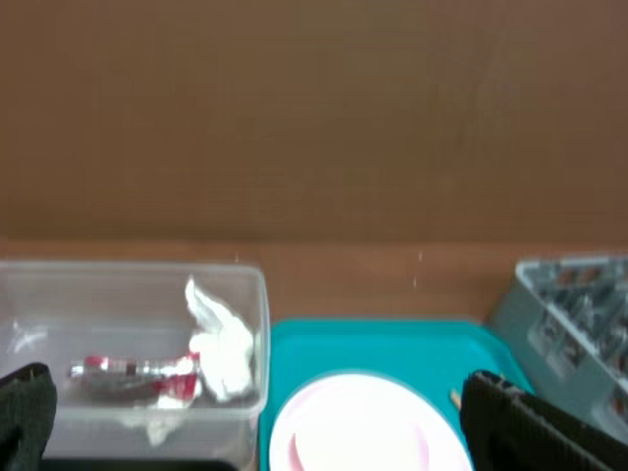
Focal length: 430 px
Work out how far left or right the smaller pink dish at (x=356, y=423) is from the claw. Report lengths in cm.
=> 9.2 to the right
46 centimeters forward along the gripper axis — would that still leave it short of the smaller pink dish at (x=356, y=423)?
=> no
